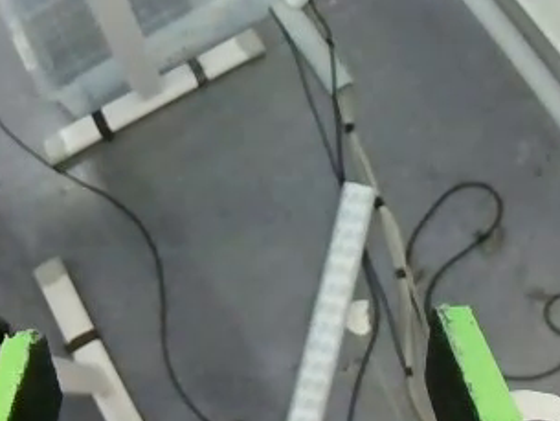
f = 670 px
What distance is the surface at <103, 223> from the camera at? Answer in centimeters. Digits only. 129.7
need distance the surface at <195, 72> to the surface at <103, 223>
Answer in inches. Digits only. 14.1
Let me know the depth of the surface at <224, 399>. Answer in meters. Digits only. 1.197
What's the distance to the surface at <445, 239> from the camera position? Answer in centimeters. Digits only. 125.1
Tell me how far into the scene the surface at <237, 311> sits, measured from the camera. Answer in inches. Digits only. 48.8
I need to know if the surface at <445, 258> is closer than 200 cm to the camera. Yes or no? yes
